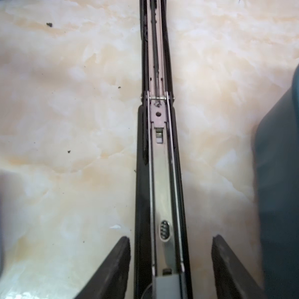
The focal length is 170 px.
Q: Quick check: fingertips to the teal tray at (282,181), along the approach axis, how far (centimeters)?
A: 1.5
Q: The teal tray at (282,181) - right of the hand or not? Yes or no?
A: yes
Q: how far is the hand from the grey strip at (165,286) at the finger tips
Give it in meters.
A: 0.017
